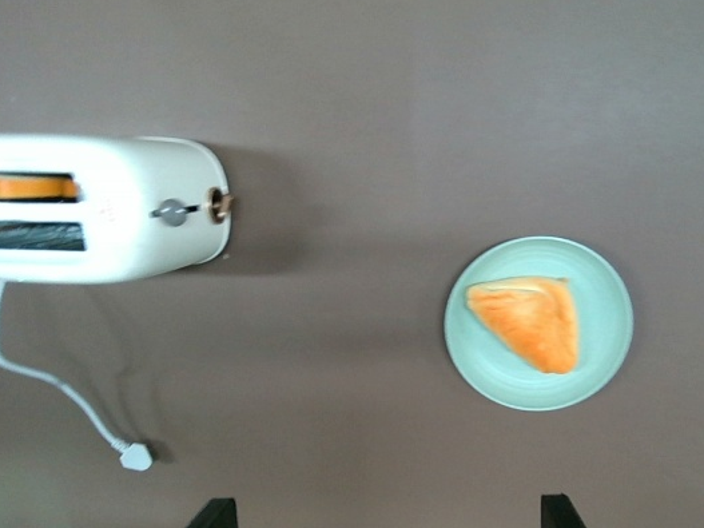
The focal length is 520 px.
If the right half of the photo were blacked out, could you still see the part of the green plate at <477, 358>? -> no
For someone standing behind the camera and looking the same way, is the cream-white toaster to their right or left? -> left
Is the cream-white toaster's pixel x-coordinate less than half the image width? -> yes
